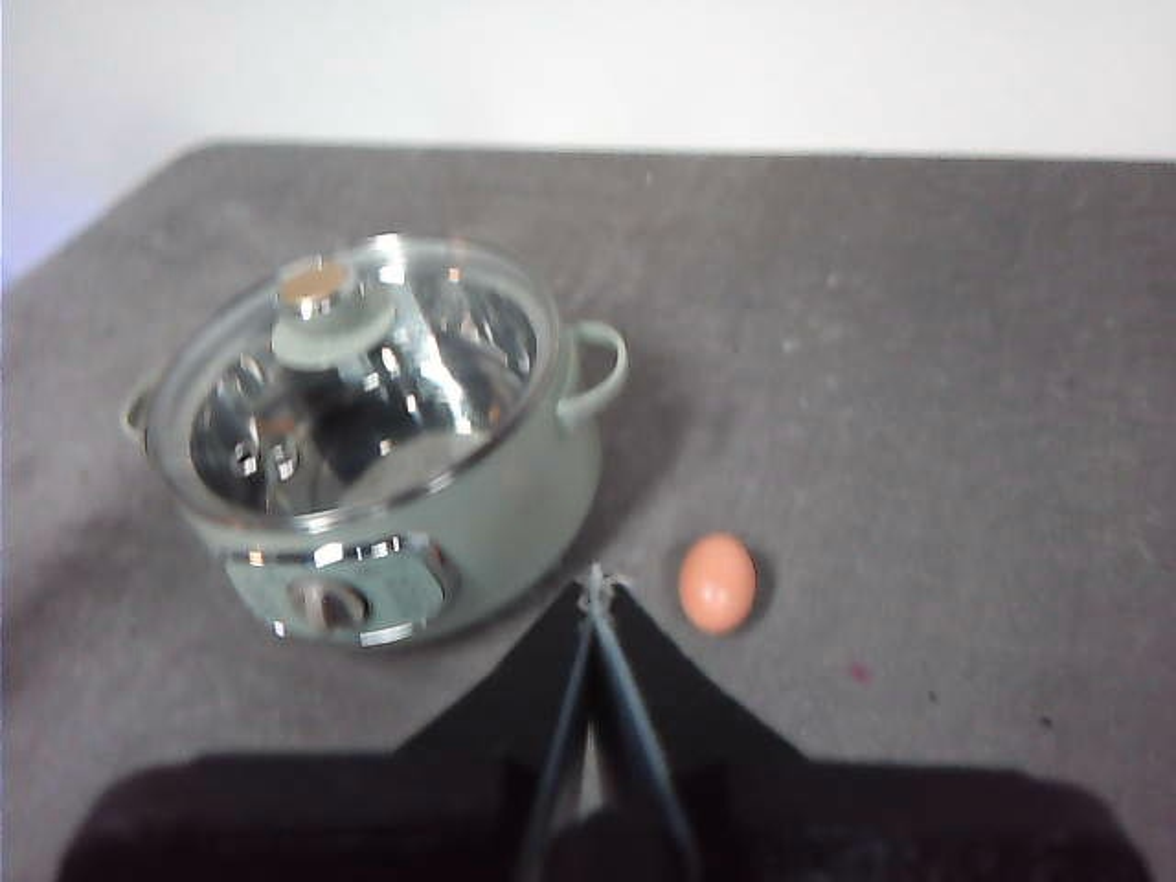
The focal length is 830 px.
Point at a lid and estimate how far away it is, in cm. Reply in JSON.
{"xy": [357, 377], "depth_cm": 54.7}
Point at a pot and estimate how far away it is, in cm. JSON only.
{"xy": [370, 436], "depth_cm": 57.1}
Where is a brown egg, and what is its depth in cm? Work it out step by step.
Location: (717, 579)
Edge pixels: (717, 533), (717, 633)
Apparent size = 633 − 533 = 100 px
Real size ≈ 5.5 cm
Depth = focal length × real size ÷ apparent size = 830 × 5.5 ÷ 100 = 45.6 cm
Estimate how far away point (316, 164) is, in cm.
95.3
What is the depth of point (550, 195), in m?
0.82
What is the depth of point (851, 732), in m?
0.42
